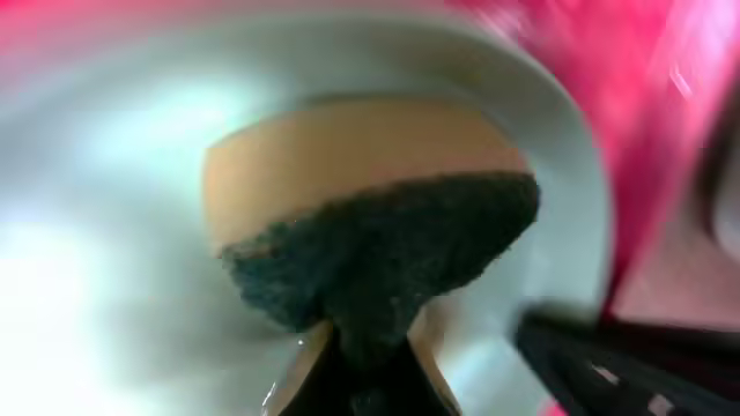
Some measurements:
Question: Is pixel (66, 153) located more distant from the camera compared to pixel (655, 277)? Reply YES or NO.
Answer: NO.

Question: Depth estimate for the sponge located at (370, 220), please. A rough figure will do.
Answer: Somewhere near 3 inches.

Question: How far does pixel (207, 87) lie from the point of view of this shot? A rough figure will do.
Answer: The camera is 3 inches from pixel (207, 87).

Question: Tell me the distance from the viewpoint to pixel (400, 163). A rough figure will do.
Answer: About 3 inches from the camera.

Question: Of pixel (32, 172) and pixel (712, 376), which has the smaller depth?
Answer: Going with pixel (32, 172).

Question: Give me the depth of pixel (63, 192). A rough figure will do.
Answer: About 3 inches.

